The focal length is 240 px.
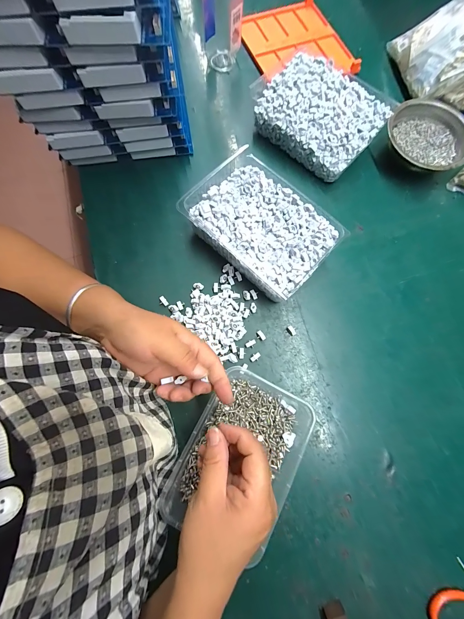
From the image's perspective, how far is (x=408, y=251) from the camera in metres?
0.35

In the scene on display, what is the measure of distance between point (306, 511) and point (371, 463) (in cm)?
9.5

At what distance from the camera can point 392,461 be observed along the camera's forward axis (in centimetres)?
29.1

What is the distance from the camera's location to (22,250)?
0.824 feet

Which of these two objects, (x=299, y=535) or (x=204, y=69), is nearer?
(x=299, y=535)

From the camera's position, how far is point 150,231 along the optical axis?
0.35 metres

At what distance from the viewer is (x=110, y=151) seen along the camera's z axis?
351 millimetres

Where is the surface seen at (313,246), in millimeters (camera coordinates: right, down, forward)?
(104, -80, 308)

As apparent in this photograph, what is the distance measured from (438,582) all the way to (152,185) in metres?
0.61

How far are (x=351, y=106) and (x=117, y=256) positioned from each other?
394mm

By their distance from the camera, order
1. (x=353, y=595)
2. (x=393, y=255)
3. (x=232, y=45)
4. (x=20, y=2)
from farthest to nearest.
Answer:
(x=232, y=45), (x=393, y=255), (x=353, y=595), (x=20, y=2)

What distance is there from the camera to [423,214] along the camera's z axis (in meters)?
0.37

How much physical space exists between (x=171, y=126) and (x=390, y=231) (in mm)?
347

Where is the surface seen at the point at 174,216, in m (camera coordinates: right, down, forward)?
(-0.086, -0.137, 0.358)

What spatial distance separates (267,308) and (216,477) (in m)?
0.20

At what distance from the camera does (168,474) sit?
257 mm

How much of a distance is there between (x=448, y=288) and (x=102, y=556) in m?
0.47

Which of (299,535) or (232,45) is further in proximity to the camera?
(232,45)

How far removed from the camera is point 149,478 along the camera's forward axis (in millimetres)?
209

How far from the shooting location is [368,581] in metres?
0.26

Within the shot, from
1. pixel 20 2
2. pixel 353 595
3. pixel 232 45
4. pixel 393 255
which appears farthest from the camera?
pixel 232 45

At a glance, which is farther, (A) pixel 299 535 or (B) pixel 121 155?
(B) pixel 121 155

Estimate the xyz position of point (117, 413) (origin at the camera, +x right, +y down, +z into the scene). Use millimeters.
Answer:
(-85, 78, 181)
